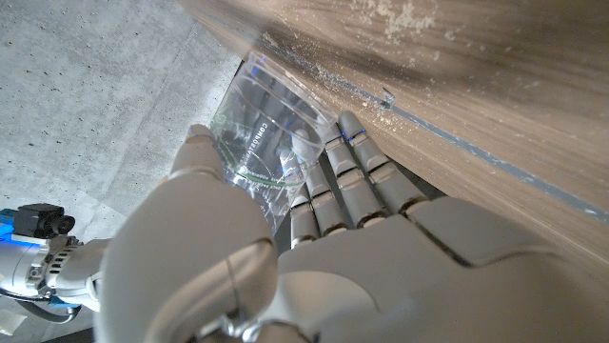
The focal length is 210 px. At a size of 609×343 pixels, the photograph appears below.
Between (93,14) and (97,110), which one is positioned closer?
(93,14)

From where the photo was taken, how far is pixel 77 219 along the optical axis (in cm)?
84.5

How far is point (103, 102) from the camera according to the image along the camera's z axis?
0.704 m

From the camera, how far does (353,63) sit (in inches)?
8.21

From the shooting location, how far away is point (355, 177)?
0.384 ft

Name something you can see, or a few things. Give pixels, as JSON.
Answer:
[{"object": "cup", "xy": [259, 143]}]

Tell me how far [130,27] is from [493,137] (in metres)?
0.919

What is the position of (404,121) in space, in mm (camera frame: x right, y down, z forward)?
(122, -59, 245)

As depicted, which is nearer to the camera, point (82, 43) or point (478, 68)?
point (478, 68)

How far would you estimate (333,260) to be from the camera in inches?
2.34

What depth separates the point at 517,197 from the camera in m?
0.215

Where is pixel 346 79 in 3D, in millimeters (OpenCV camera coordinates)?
(57, -108, 255)

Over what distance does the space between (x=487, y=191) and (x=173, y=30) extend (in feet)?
3.066

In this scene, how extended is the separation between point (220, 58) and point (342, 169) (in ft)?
2.999

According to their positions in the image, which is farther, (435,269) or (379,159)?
(379,159)

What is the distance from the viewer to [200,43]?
2.577 ft

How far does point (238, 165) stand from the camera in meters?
0.113
